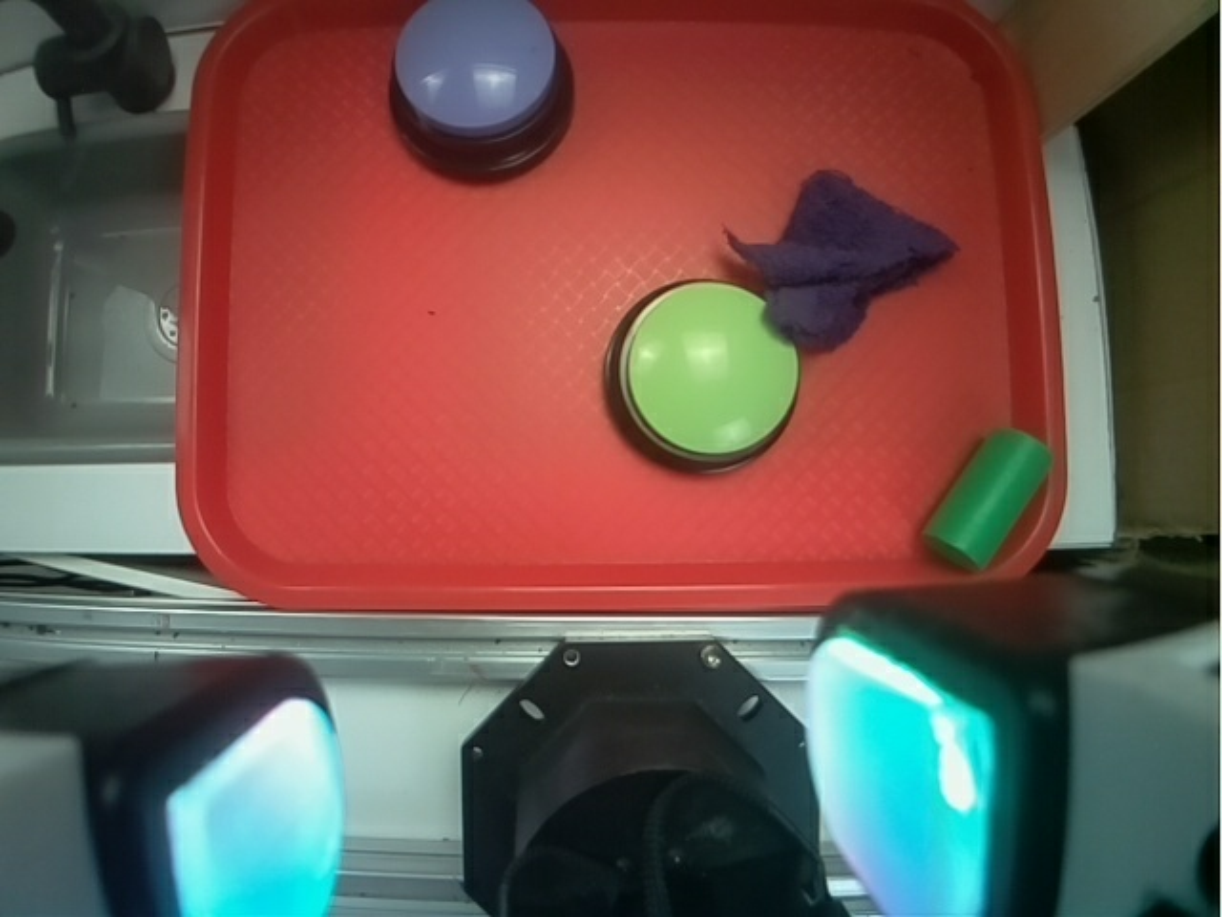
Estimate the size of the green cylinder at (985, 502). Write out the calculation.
Actual span ≈ 6.5 cm
Endpoints: (949, 558), (1028, 437)
Span in pixels = √((1028 − 949)² + (558 − 437)²) = 145 px
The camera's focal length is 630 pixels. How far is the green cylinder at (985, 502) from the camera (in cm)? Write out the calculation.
Distance from the camera = focal length × actual span / span in pixels = 630 × 6.5 / 145 = 28.2 cm
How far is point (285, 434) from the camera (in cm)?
28.9
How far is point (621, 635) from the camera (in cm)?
28.1
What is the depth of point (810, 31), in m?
0.304
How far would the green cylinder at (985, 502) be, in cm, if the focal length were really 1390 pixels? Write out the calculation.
Distance from the camera = focal length × actual span / span in pixels = 1390 × 6.5 / 145 = 62.3 cm
